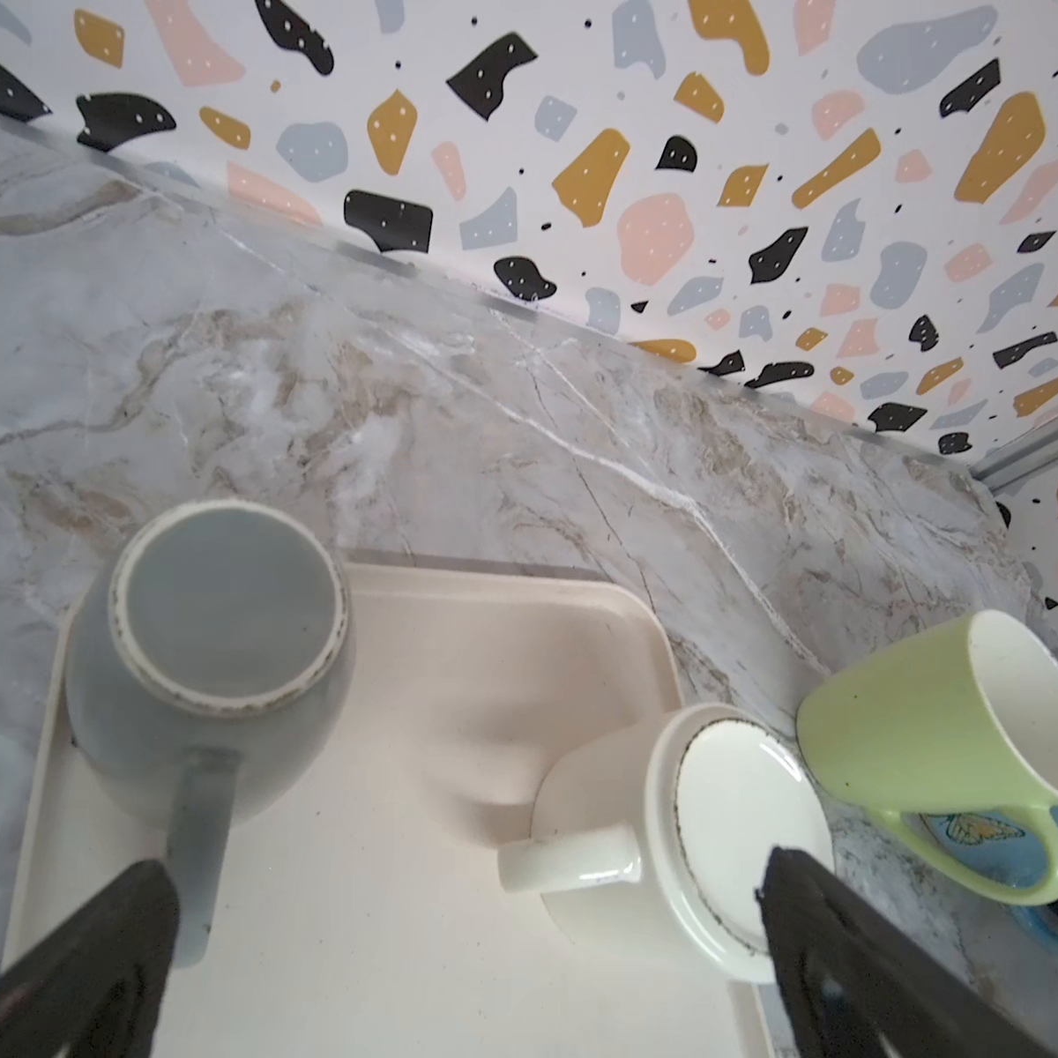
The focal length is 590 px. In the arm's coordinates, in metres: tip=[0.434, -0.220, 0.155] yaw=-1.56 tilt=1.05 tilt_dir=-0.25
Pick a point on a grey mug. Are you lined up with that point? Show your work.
Grey mug: pixel (225, 660)
Spot straight below the gripper: (307, 905)
Offset right in the image ≈ -0.043 m
Offset up in the image ≈ 0.042 m
Image right, in the arm's axes = (cos(yaw), sin(yaw)) = (cos(-1.56), sin(-1.56)) = (0.011, -1.000)
Image up, in the arm's axes = (-sin(yaw), cos(yaw)) = (1.000, 0.011)
Move = offset right × image right + offset up × image up = -0.043 × (0.011, -1.000) + 0.042 × (1.000, 0.011) = (0.042, 0.043) m
Goal = tip + move = (0.434, -0.220) + (0.042, 0.043) = (0.476, -0.177) m
Distance to move = √(0.042² + 0.043²) = 0.060 m
Lined up (within 0.02 m)? 0.060 ≥ 0.02, so no
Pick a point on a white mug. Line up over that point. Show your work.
White mug: pixel (690, 824)
Spot straight below the gripper: (307, 905)
Offset right in the image ≈ 0.101 m
Offset up in the image ≈ 0.019 m
Image right, in the arm's axes = (cos(yaw), sin(yaw)) = (cos(-1.56), sin(-1.56)) = (0.011, -1.000)
Image up, in the arm's axes = (-sin(yaw), cos(yaw)) = (1.000, 0.011)
Move = offset right × image right + offset up × image up = 0.101 × (0.011, -1.000) + 0.019 × (1.000, 0.011) = (0.020, -0.101) m
Goal = tip + move = (0.434, -0.220) + (0.020, -0.101) = (0.454, -0.321) m
Distance to move = √(0.020² + (-0.101)²) = 0.103 m
Already lined up (within 0.02 m)? 0.103 ≥ 0.02, so no
